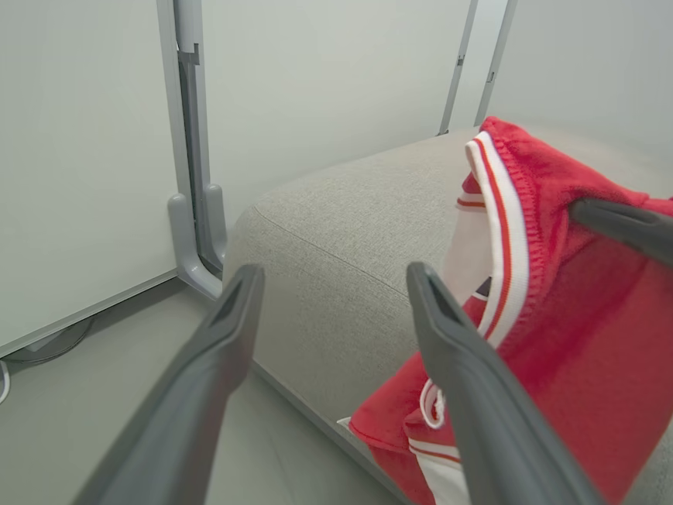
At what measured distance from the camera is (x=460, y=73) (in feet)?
4.41

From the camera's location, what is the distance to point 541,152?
0.16 m

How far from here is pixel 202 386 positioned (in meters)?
0.07

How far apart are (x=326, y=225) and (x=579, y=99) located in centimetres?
106.0

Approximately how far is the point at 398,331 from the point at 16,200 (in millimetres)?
554

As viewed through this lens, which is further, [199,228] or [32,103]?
[199,228]

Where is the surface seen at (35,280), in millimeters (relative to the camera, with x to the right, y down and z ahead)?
(-468, 44, 585)

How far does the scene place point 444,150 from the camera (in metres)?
0.69

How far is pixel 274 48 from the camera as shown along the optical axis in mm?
747

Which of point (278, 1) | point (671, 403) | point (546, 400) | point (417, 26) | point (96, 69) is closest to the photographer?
point (671, 403)

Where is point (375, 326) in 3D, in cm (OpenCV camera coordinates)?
(4.0, 7.4, 37.7)

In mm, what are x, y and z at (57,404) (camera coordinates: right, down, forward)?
(-441, 242, 596)

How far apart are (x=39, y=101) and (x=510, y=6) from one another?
127.8cm

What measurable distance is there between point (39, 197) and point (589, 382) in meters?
0.68

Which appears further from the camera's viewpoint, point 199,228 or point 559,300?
point 199,228

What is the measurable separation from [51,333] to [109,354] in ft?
0.33

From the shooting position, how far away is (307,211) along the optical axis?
478 millimetres

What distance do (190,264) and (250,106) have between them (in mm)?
350

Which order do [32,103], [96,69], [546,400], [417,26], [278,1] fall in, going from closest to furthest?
[546,400] < [32,103] < [96,69] < [278,1] < [417,26]

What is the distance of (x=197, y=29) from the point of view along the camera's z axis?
619 mm

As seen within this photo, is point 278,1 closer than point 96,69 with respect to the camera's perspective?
No

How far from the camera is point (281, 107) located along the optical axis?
82.4 centimetres

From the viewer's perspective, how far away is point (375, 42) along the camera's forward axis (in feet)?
3.16
